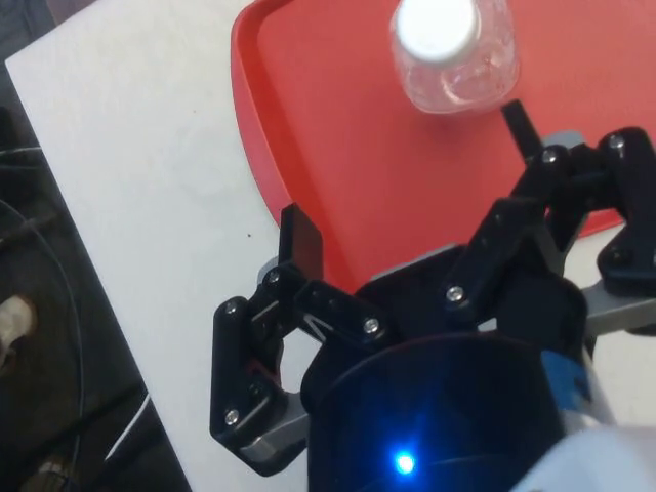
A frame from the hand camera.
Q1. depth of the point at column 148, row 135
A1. Looks like 55.6 centimeters.

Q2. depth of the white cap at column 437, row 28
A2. Looks like 25.3 centimeters.

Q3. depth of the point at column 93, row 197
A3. Looks like 58.5 centimeters.

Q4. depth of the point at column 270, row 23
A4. Looks like 50.3 centimeters.

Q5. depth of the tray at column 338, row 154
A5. Looks like 50.7 centimeters.

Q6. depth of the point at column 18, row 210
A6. Looks like 148.3 centimeters.

